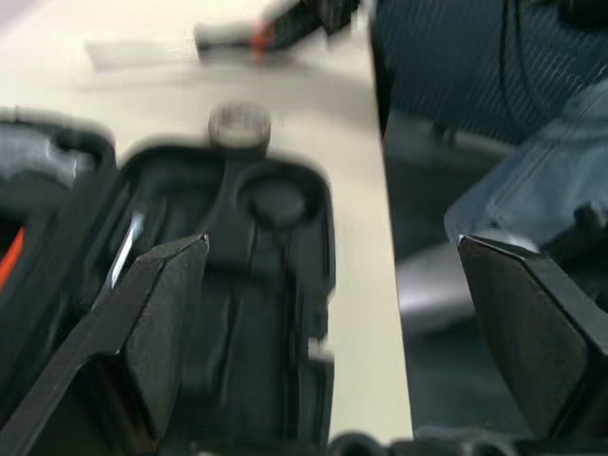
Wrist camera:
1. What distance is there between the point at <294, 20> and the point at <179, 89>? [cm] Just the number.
13.5
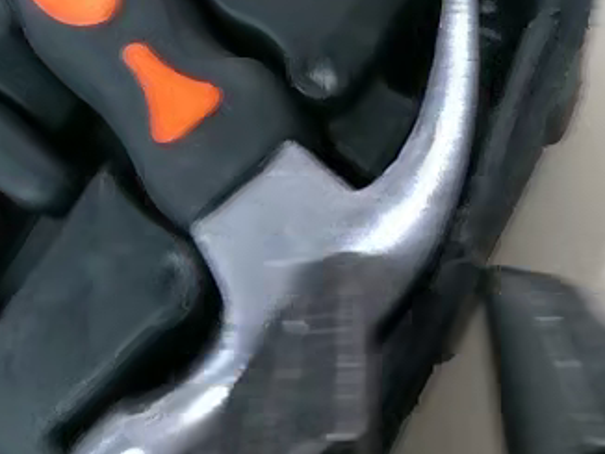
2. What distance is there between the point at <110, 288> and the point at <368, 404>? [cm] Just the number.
6.5
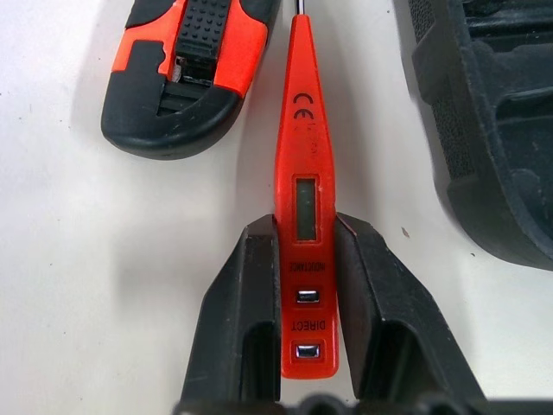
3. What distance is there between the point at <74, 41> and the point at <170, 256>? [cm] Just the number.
7.9
